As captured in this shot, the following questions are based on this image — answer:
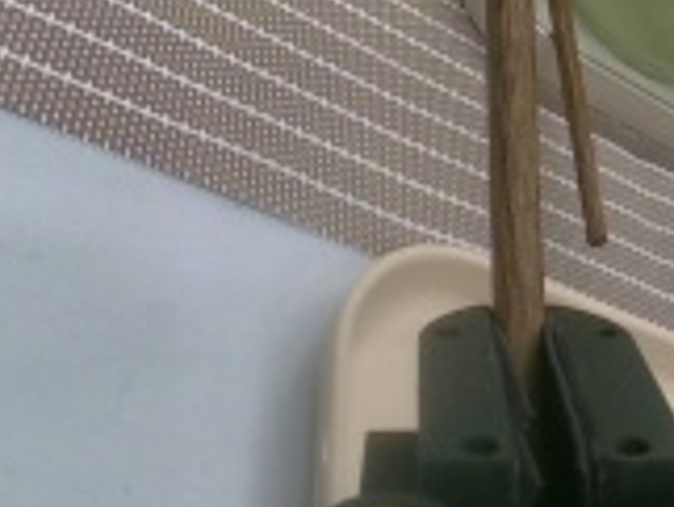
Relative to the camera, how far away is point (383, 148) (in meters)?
0.22

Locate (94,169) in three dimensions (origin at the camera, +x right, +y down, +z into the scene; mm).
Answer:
(-43, -15, 172)

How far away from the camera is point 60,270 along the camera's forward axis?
15.6 centimetres

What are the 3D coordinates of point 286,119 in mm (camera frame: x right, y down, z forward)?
(-10, -29, 205)

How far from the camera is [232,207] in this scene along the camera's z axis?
0.599ft

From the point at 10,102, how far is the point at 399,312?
0.08 metres

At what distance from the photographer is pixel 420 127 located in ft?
0.75

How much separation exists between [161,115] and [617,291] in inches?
4.93

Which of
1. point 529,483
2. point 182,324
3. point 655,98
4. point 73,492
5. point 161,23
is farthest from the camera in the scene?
point 655,98

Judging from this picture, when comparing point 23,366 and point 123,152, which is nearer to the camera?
point 23,366

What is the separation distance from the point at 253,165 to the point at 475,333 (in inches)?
4.06

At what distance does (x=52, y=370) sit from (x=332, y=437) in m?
0.05

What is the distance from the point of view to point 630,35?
28.2 cm

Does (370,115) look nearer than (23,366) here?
No

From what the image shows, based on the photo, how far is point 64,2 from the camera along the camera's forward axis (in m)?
0.19

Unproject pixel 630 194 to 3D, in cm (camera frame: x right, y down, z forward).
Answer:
(8.7, -1.7, 26.5)

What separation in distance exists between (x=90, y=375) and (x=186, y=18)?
91 millimetres

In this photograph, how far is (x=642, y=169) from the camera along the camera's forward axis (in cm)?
27.6

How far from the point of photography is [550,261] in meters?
0.23

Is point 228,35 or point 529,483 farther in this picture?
point 228,35

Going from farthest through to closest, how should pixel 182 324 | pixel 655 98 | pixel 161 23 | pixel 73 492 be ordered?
1. pixel 655 98
2. pixel 161 23
3. pixel 182 324
4. pixel 73 492

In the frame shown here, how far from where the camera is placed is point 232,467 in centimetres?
15.1
